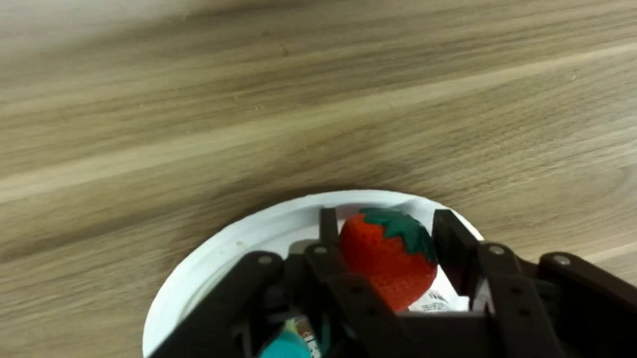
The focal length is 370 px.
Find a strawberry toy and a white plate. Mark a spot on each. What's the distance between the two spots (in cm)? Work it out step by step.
Strawberry toy: at (385, 269), depth ≈ 14.7 cm
White plate: at (171, 293), depth ≈ 18.5 cm
Difference in the image plane ≈ 10.4 cm
Depth difference = 18.5 - 14.7 = 3.8 cm
Total distance = sqrt(difference in the image plane^2 + depth difference^2) = sqrt(10.4^2 + 3.8^2) = 11.1 cm
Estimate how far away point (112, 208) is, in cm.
17.3
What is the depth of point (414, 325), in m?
0.09
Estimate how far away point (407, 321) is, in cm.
9.3
